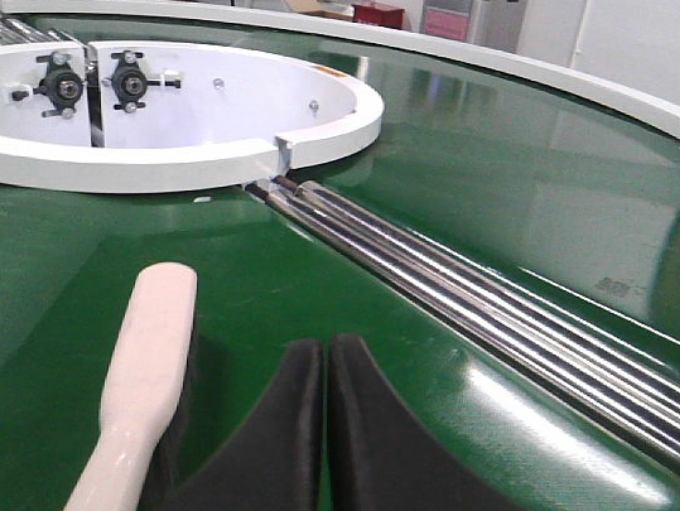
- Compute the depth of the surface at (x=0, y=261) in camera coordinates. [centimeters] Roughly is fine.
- 49 cm
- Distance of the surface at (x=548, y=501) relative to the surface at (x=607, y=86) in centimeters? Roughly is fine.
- 104 cm
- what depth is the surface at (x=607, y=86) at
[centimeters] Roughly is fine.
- 119 cm
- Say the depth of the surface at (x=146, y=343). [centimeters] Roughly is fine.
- 33 cm
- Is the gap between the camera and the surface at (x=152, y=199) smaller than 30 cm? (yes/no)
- no
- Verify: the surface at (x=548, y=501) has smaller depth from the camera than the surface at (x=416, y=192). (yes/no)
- yes
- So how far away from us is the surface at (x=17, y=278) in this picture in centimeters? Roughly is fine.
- 47 cm
